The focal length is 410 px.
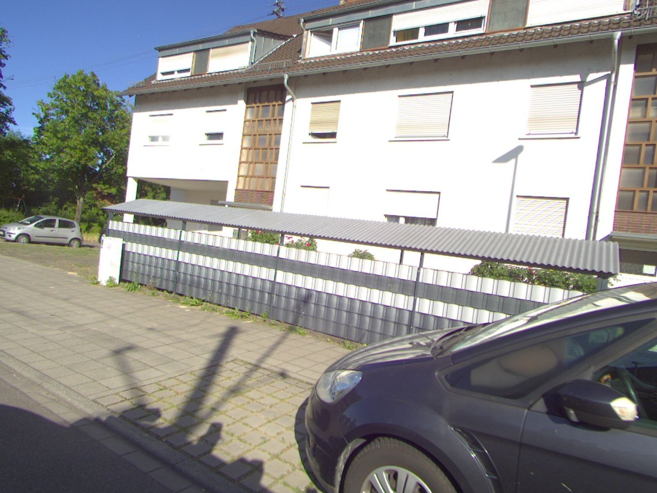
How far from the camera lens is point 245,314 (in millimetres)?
7257

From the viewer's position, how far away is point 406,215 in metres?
12.2

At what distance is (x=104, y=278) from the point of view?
909 cm

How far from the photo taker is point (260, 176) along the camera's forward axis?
16629mm

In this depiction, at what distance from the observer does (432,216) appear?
38.5 ft

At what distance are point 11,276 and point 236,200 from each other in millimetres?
7713

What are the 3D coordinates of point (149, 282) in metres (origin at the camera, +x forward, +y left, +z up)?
(8.83, 3.71, -0.72)

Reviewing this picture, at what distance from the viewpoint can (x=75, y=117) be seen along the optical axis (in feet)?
95.5

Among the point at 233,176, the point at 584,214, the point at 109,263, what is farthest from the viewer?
the point at 233,176

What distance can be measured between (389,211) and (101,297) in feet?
25.6

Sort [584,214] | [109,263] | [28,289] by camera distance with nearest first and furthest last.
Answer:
[28,289]
[109,263]
[584,214]

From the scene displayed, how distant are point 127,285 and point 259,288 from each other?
3835 mm

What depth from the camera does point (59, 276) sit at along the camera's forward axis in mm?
9782

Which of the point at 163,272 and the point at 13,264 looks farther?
the point at 13,264

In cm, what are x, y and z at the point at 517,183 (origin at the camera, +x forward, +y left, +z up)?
(1050, -486, 156)

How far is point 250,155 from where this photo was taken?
15.9 meters

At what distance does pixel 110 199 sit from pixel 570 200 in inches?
2441

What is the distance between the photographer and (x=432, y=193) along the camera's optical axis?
1179 cm

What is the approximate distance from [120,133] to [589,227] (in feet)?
104

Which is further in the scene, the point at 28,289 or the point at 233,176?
the point at 233,176

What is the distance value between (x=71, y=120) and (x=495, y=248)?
35.3 meters

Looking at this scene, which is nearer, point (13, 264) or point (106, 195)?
point (13, 264)

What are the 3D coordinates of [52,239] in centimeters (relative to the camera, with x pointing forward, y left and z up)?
(2241, 1437, 31)
